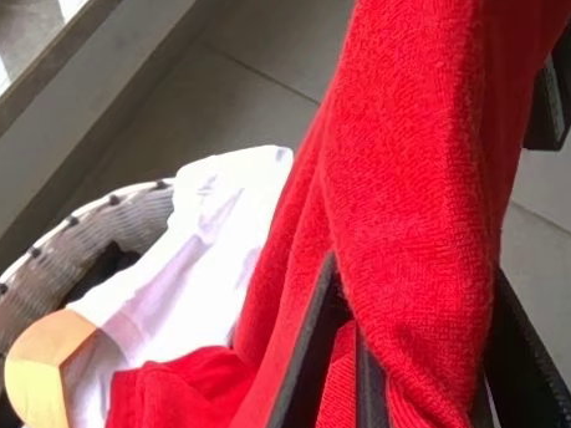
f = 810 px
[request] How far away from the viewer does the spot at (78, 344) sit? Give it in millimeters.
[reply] 643 mm
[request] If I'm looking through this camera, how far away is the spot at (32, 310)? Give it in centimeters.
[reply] 69.9 cm
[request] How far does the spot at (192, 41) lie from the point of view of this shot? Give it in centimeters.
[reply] 121.4 cm
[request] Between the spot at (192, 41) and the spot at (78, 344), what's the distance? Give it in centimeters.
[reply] 67.1 cm
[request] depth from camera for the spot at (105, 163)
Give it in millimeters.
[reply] 1116 mm
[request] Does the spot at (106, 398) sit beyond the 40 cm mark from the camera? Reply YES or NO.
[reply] YES
